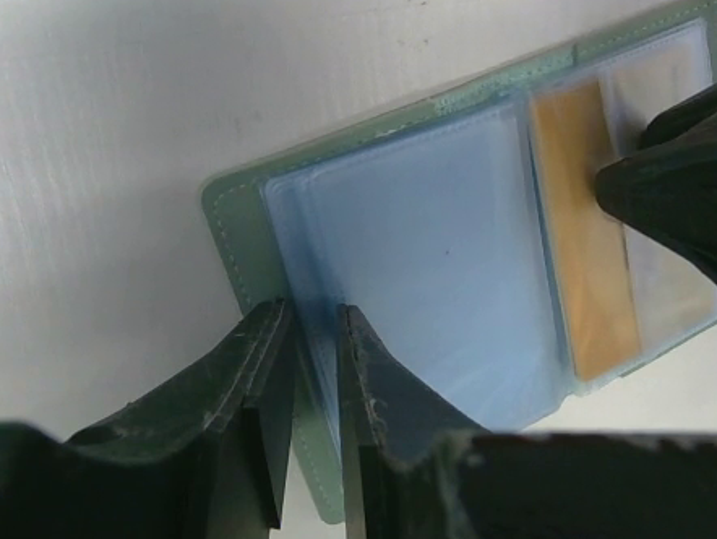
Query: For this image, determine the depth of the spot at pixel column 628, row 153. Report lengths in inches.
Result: ~7.0 inches.
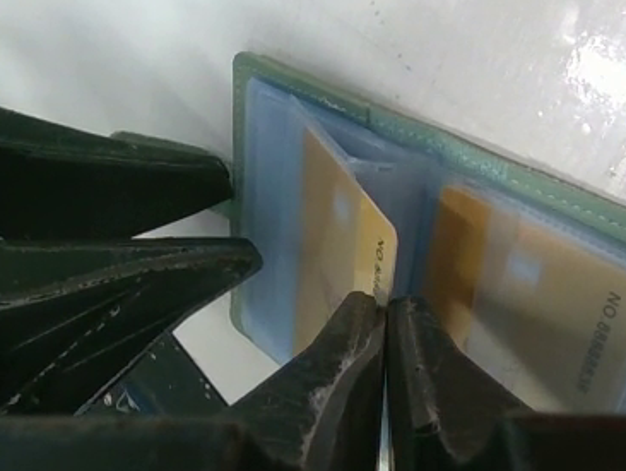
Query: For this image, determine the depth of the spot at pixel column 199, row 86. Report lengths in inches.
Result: ~9.4 inches.
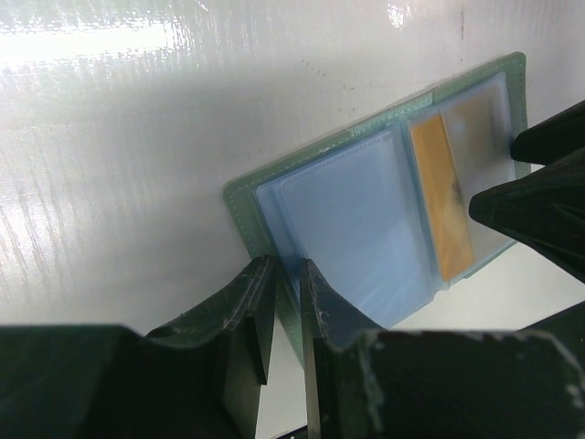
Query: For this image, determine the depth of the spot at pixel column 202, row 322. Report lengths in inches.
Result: ~3.1 inches.
